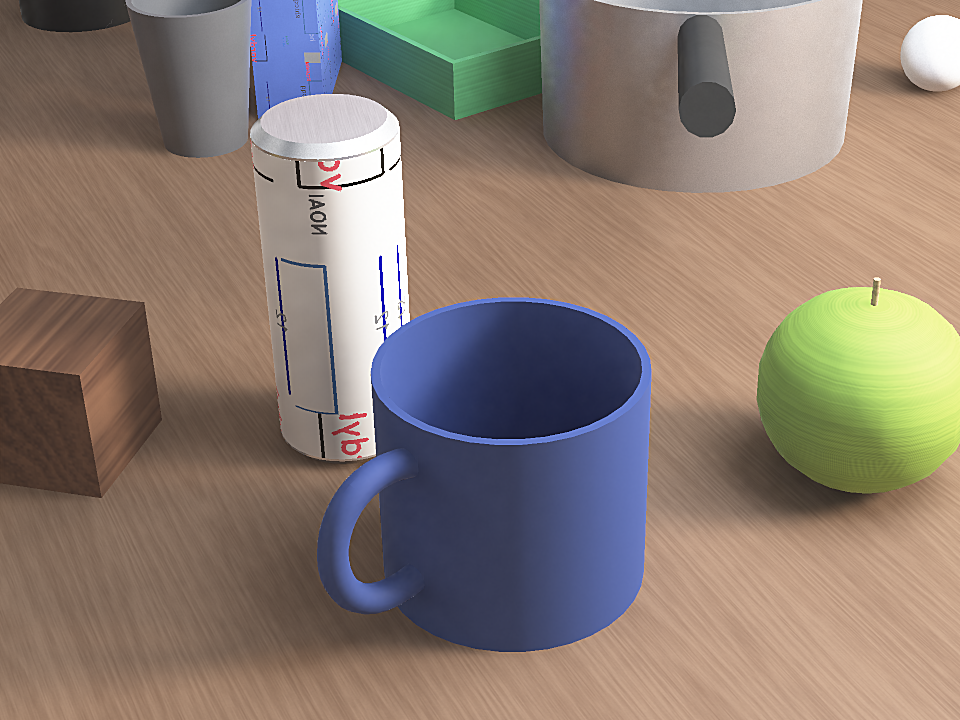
Relative to the camera, the cup near x=196, y=71 sits at a depth of 83.9 centimetres.
Relative to the camera, the surface at x=443, y=328 sits at a depth of 55.9 centimetres.
Relative to the camera, the can near x=330, y=263 sits at a depth of 57.2 centimetres.
